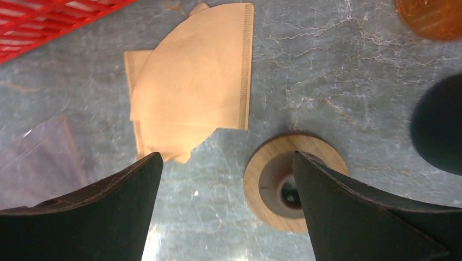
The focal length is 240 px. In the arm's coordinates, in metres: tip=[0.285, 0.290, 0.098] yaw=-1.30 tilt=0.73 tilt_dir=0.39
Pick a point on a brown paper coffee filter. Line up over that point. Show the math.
Brown paper coffee filter: at (193, 82)
Going straight down, the gripper lands at: (236, 135)
Error right in the picture ≈ -0.041 m
Error up in the picture ≈ 0.051 m
Picture right, in the arm's axes = (cos(yaw), sin(yaw)) = (cos(-1.30), sin(-1.30)) = (0.267, -0.964)
Picture up, in the arm's axes = (-sin(yaw), cos(yaw)) = (0.964, 0.267)
Move = error right × picture right + error up × picture up = -0.041 × (0.267, -0.964) + 0.051 × (0.964, 0.267) = (0.038, 0.053) m
New position = tip + move = (0.285, 0.290) + (0.038, 0.053) = (0.323, 0.343) m
Length of the move = √(0.038² + 0.053²) = 0.065 m
Already lined up (within 0.02 m)? 0.065 ≥ 0.02, so no
